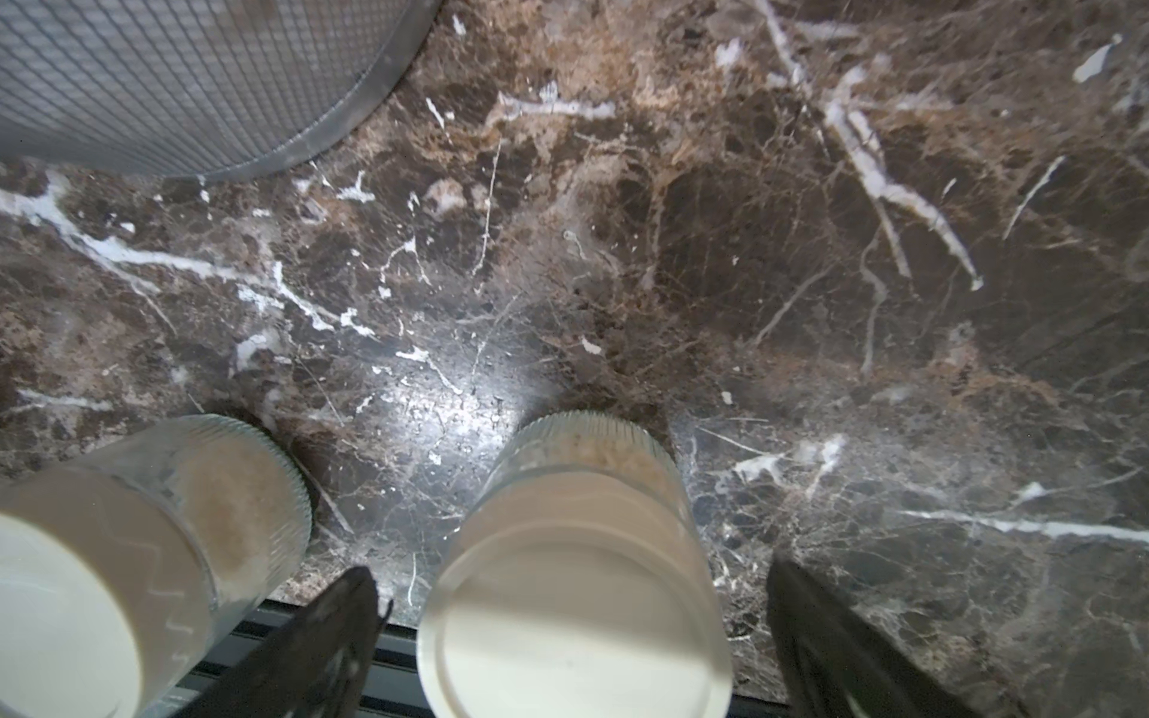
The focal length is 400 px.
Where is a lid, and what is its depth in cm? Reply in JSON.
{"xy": [564, 632], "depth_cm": 9.6}
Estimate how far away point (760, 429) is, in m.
0.161
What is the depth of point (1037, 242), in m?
0.139
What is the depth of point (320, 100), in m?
0.127
